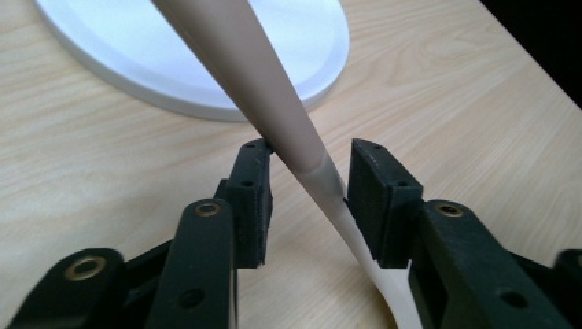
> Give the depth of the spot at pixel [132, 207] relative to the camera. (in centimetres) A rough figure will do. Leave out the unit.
13
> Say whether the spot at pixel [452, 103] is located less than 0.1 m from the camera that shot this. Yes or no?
no
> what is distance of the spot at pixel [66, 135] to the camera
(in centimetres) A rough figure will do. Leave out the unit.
14
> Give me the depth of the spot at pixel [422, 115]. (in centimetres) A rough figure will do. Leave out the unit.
25
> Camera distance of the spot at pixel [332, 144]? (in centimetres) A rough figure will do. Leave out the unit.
20
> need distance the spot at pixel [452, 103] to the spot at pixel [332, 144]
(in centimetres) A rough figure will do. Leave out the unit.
15
